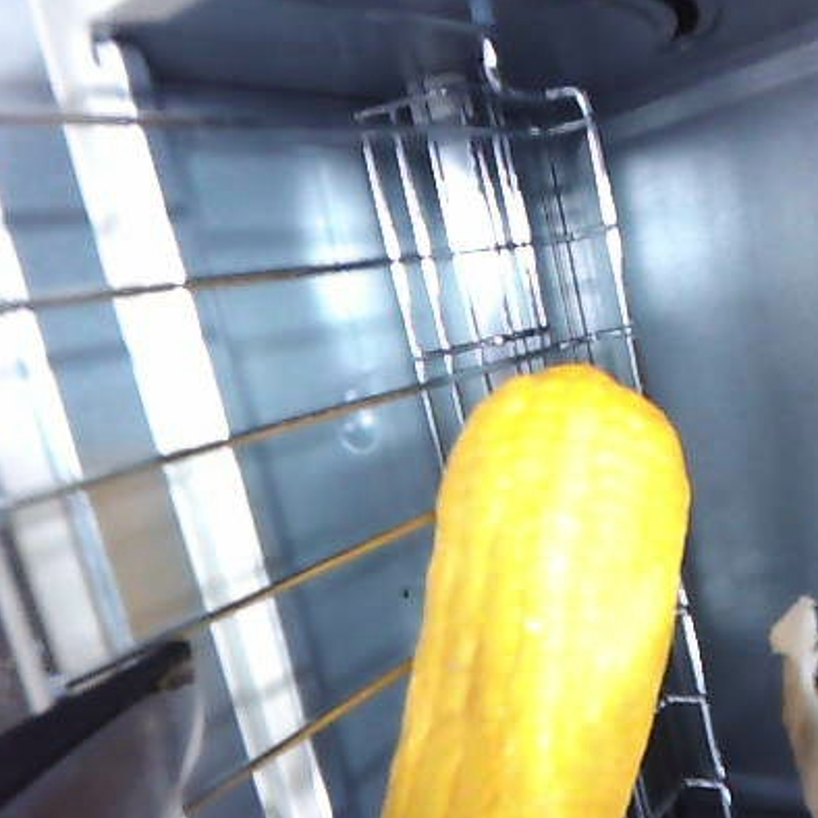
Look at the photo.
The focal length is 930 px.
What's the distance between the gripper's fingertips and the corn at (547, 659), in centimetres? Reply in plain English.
Straight-line range from the fingertips to the corn at (547, 659): 1.2 centimetres.

